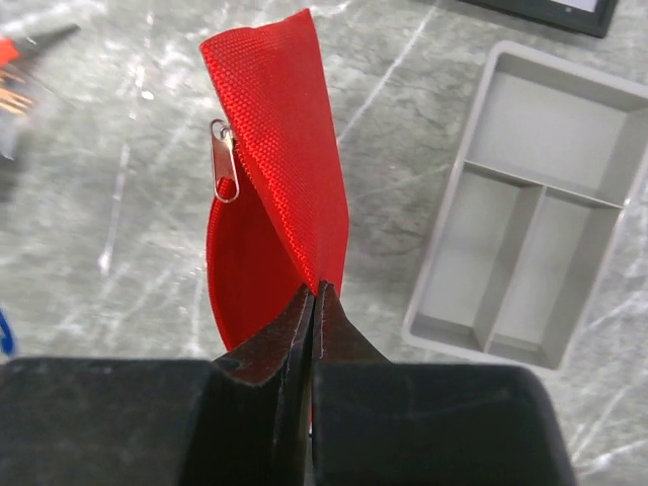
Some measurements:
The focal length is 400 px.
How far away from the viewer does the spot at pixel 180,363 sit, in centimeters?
It's about 3.4cm away.
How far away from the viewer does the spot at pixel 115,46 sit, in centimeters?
It's about 30.3cm away.
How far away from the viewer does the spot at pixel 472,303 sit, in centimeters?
It's about 34.8cm away.
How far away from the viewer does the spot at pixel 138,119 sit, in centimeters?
It's about 31.3cm away.
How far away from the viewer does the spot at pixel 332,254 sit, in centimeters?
It's about 15.4cm away.
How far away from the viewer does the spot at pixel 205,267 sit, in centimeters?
It's about 34.0cm away.
